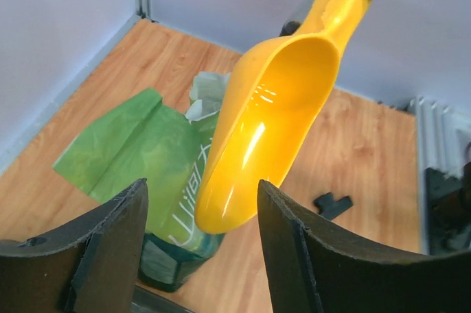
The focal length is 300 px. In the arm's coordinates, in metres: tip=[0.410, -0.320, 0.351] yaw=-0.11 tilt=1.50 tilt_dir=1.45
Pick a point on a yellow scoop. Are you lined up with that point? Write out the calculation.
Yellow scoop: pixel (283, 76)
Where the gripper would land if lowered straight down: (201, 187)
Error right in the image ≈ 0.045 m
Error up in the image ≈ 0.060 m
Image right, in the arm's axes = (cos(yaw), sin(yaw)) = (cos(-0.11), sin(-0.11)) = (0.994, -0.110)
Image up, in the arm's axes = (-sin(yaw), cos(yaw)) = (0.110, 0.994)
Move = error right × image right + error up × image up = 0.045 × (0.994, -0.110) + 0.060 × (0.110, 0.994) = (0.051, 0.055) m
Target = tip + move = (0.410, -0.320) + (0.051, 0.055) = (0.461, -0.265) m
Distance to move = √(0.051² + 0.055²) = 0.075 m
Lined up (within 0.02 m)? 0.075 ≥ 0.02, so no
